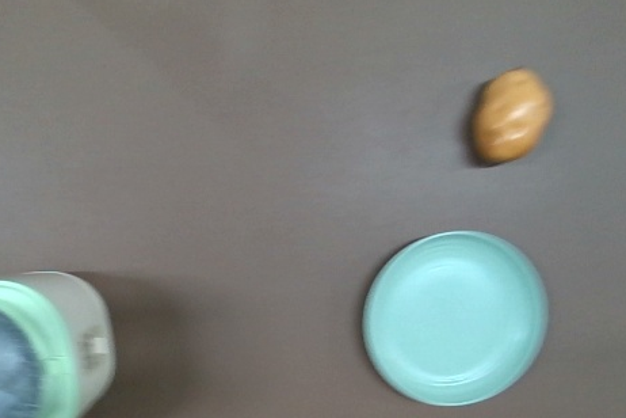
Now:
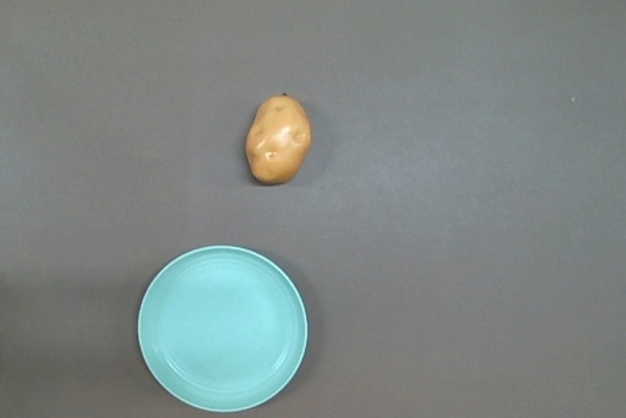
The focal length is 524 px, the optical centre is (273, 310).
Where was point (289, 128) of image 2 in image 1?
[532, 102]
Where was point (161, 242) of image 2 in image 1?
[382, 233]
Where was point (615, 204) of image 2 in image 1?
out of view
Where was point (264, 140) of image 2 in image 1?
[507, 116]
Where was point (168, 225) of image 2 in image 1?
[389, 215]
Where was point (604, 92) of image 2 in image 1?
out of view
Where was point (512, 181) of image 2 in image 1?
out of view
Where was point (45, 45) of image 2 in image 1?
[256, 38]
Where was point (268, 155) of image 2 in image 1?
[512, 131]
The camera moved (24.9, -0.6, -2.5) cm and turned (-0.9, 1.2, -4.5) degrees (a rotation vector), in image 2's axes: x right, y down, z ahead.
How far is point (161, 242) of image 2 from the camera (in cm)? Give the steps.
Same point in image 1: (382, 233)
Lens distortion: small
With the camera's turn undone = (382, 233) rotated by (0.9, -1.2, 4.5) degrees = (377, 233)
Disparity in x = 377 - 161 = 216 px
Pixels from centre = 377 - 273 = 104 px
Depth = (focal length · move right - pixels from centre · move ahead) / disparity = (524 · 24.9 - 104 · (-2.5)) / 216 = (13047.6 - (-260)) / 216 = 13307.6 / 216 = 61.6 cm
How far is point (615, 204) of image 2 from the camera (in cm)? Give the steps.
Same point in image 1: out of view, so can't triangulate
Depth by eye ≈ 60.2 cm
